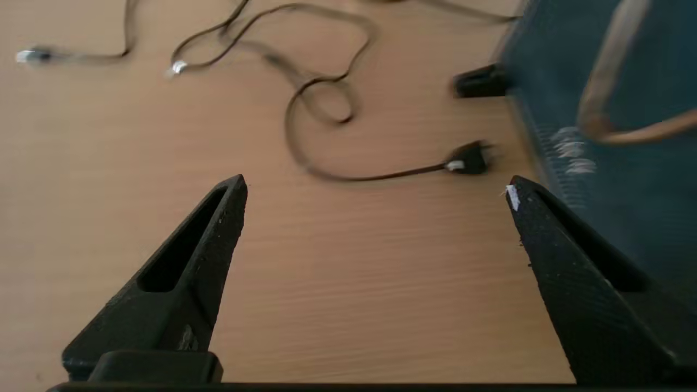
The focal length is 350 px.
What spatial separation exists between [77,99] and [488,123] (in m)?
0.424

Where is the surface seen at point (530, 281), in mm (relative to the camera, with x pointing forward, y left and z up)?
(305, -158, -73)

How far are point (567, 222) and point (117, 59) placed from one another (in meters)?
0.449

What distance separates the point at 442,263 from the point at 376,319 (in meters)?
0.076

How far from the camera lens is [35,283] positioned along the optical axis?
10.97 inches

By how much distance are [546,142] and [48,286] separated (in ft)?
1.458

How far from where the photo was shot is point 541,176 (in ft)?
1.135

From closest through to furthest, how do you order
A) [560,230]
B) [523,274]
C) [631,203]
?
[560,230], [631,203], [523,274]

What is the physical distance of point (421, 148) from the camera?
0.358m

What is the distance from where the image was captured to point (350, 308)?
284 millimetres

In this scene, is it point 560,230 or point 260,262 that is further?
point 260,262

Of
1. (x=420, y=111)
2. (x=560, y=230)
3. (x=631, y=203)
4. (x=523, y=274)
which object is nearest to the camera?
(x=560, y=230)

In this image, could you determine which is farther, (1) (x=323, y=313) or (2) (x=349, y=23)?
(2) (x=349, y=23)

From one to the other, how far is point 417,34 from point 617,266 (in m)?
0.409

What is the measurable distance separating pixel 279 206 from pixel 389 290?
0.394ft

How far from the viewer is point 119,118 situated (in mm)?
350

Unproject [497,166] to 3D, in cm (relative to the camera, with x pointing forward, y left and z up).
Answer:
(35.6, -15.0, 3.1)

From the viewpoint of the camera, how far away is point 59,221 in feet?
0.987

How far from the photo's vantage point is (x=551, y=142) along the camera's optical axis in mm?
328

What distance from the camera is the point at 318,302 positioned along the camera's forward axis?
11.22 inches

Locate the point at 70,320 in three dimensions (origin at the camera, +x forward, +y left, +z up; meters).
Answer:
(0.268, 0.210, -0.094)

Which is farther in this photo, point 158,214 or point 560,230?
point 158,214

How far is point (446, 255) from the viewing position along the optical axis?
0.310 meters
